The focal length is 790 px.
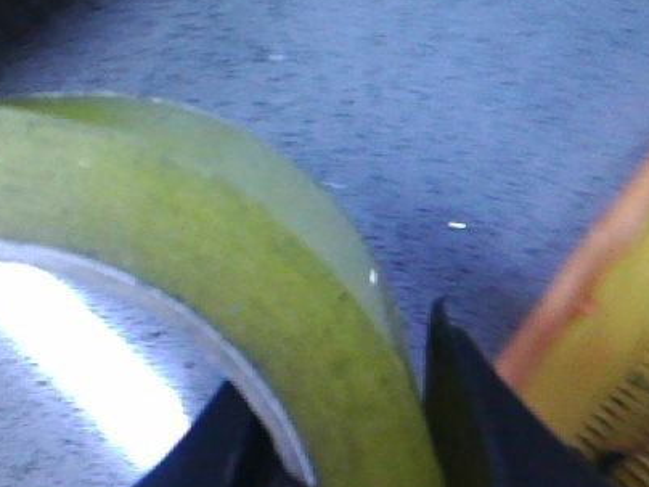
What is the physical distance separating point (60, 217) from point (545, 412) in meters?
0.218

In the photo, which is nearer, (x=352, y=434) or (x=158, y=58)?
(x=352, y=434)

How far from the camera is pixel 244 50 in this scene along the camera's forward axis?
0.337 metres

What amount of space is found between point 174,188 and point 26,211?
0.016 m

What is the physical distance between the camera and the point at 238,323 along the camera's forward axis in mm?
92

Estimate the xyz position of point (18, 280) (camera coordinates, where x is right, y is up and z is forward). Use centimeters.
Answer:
(-12.2, -1.4, 32.2)

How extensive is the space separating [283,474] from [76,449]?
24.2cm

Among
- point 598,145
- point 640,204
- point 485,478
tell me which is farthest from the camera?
point 598,145

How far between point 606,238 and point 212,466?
20.9cm

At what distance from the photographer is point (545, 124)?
1.085 ft

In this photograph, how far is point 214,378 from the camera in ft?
0.878

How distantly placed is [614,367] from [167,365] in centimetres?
16.8

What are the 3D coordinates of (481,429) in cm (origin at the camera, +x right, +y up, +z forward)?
(1.7, -2.0, 8.6)

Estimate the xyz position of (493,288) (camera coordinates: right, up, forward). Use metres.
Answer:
(0.068, -0.018, 0.320)

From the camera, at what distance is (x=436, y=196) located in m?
0.327

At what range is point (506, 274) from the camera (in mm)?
321

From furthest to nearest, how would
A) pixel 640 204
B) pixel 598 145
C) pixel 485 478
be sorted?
pixel 598 145, pixel 640 204, pixel 485 478

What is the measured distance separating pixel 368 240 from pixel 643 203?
0.109 m

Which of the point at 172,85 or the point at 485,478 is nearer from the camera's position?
the point at 485,478

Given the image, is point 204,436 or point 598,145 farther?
point 598,145

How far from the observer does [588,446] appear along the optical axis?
0.969 feet

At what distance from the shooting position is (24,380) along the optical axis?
1.040ft

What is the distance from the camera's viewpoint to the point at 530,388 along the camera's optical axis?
0.851ft
